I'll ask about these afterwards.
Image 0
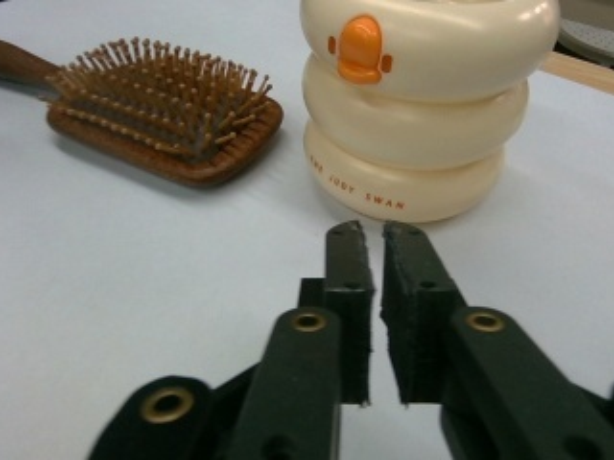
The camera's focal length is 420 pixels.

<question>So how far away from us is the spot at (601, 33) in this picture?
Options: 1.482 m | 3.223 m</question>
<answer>1.482 m</answer>
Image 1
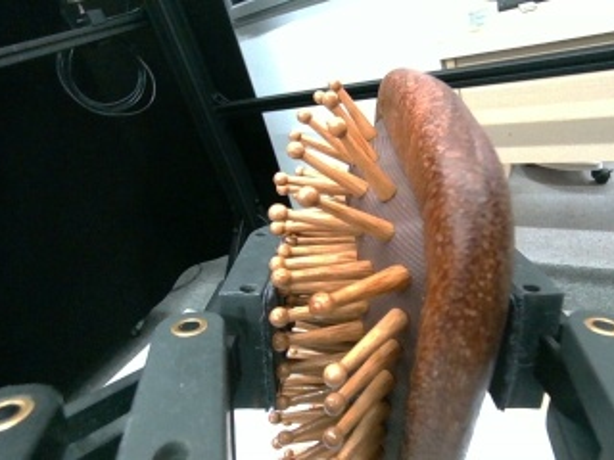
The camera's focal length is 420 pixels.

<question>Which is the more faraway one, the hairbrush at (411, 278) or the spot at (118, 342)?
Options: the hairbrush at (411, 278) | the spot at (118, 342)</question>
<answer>the spot at (118, 342)</answer>
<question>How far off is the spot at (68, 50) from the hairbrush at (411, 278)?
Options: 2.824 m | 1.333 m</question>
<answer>1.333 m</answer>
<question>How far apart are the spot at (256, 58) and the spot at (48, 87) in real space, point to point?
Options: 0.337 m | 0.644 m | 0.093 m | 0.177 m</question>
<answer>0.644 m</answer>
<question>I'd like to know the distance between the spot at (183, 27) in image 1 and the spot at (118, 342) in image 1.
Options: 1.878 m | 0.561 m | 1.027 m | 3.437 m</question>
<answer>1.027 m</answer>
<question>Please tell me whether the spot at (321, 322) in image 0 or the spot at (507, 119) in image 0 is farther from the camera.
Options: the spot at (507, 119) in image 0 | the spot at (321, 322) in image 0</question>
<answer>the spot at (507, 119) in image 0</answer>
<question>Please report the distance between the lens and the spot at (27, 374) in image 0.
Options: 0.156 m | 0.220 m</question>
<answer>0.156 m</answer>
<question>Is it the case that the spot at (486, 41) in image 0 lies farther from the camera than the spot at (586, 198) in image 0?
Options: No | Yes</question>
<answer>No</answer>
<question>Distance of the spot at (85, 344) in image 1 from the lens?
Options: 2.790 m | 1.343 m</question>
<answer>1.343 m</answer>
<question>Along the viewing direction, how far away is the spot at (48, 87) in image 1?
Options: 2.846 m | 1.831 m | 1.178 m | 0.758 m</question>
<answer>1.178 m</answer>
